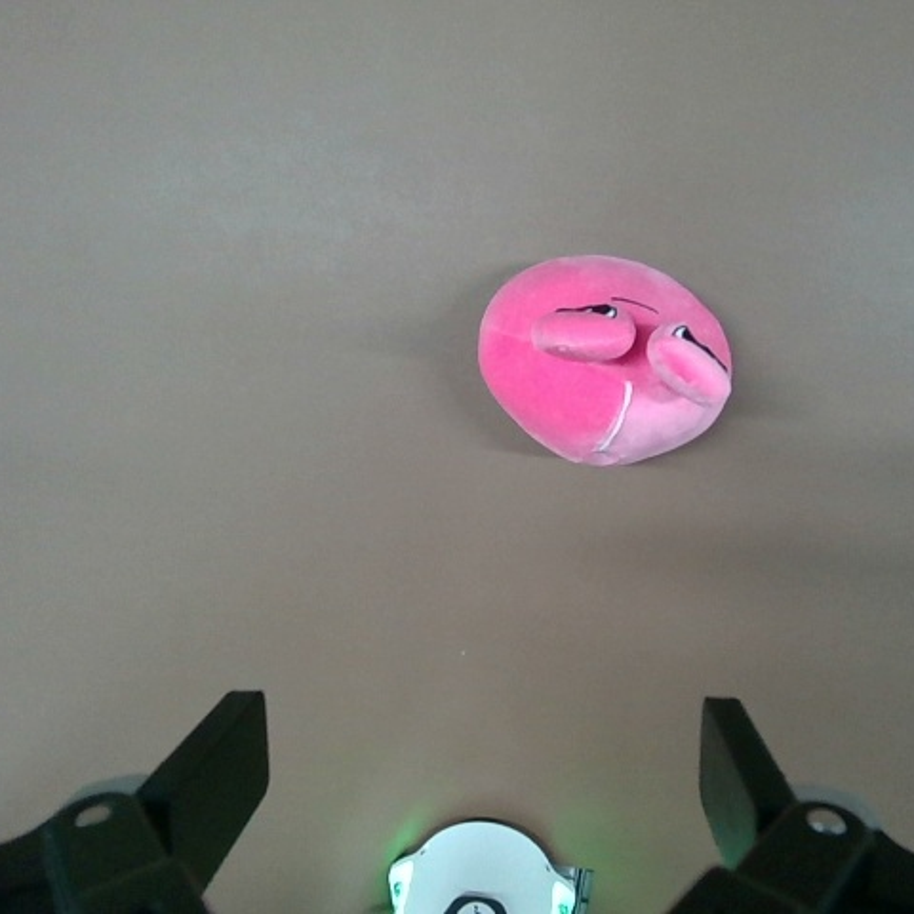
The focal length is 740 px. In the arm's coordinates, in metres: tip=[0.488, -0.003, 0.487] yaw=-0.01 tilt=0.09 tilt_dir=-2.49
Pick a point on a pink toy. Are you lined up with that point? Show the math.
Pink toy: pixel (604, 357)
Going straight down, the gripper lands at: (558, 459)
Offset right in the image ≈ 0.035 m
Offset up in the image ≈ 0.085 m
Image right, in the arm's axes = (cos(yaw), sin(yaw)) = (cos(-0.01), sin(-0.01)) = (1.000, -0.010)
Image up, in the arm's axes = (-sin(yaw), cos(yaw)) = (0.010, 1.000)
Move = offset right · image right + offset up · image up = 0.035 · (1.000, -0.010) + 0.085 · (0.010, 1.000) = (0.036, 0.085) m
Goal = tip + move = (0.488, -0.003) + (0.036, 0.085) = (0.524, 0.082) m
Length of the move = √(0.036² + 0.085²) = 0.092 m
Lined up (within 0.02 m)? 0.092 ≥ 0.02, so no
